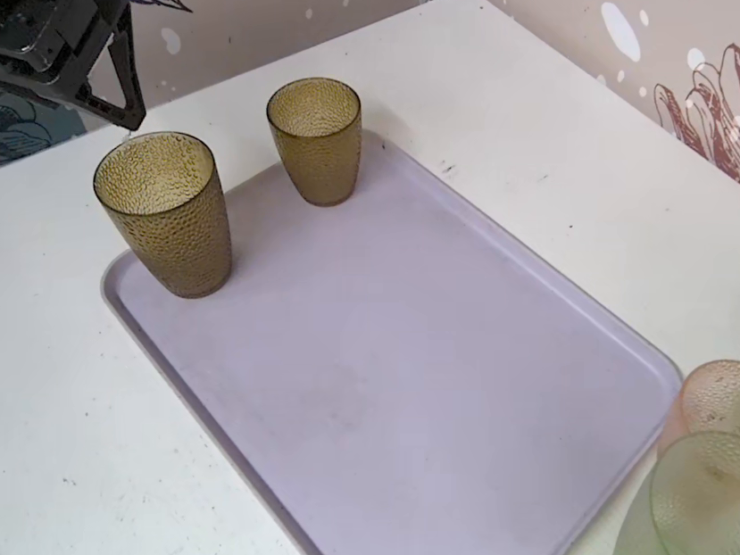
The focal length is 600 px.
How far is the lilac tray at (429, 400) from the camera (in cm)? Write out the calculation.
Real size: about 27.3 cm
Edge pixels: (264, 499), (492, 221)
Size in pixels = sqrt((492 - 264)^2 + (499 - 221)^2) = 360 px
Depth = focal length * real size / size in pixels = 600 * 27.3 / 360 = 45.5 cm
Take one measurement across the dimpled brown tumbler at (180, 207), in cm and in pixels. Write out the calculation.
Real size: about 7.1 cm
Edge pixels: (128, 244), (219, 181)
Size in pixels = sqrt((219 - 128)^2 + (244 - 181)^2) = 111 px
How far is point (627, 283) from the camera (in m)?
0.496
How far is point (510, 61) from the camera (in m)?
0.663
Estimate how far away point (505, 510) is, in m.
0.385
